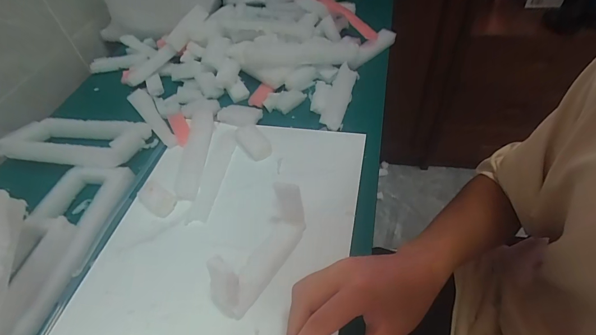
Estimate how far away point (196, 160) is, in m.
0.496
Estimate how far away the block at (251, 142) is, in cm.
50.3
